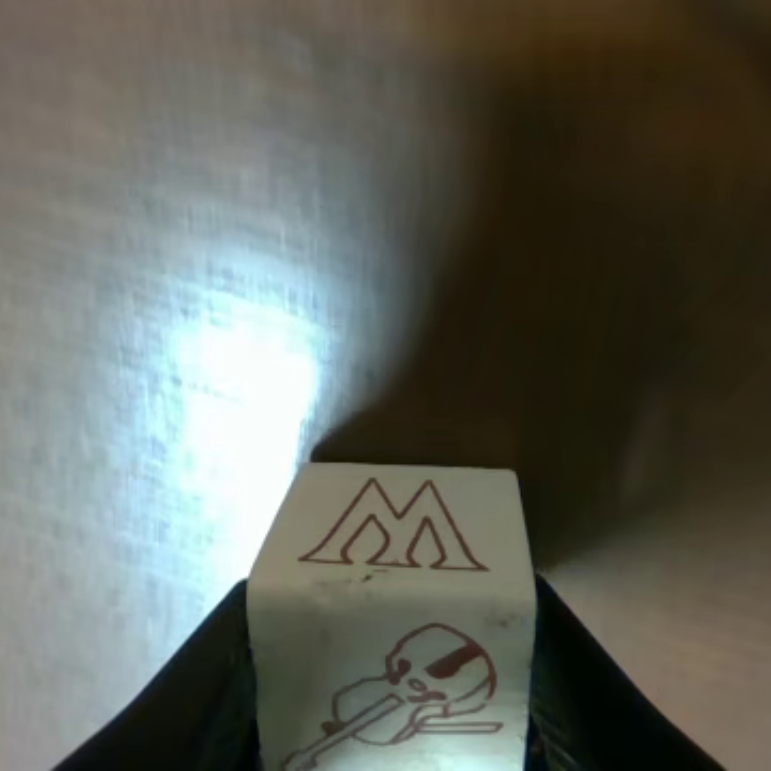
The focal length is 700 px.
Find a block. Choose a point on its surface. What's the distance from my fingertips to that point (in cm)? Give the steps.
Where the fingertips would meet: pixel (377, 637), depth ≈ 9.5 cm
Block: pixel (392, 607), depth ≈ 7.1 cm
Forward = object depth - fingertip depth = 7.1 - 9.5 = -2.4 cm
Right of the fingertips ≈ 0.2 cm
Down from the fingertips ≈ -1.2 cm
Straight-line distance = sqrt(forward^2 + right^2 + down^2) = sqrt((-2.4)^2 + 0.2^2 + (-1.2)^2) = 2.7 cm
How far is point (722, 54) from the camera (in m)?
0.074
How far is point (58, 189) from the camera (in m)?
0.091
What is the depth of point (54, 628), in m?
0.122
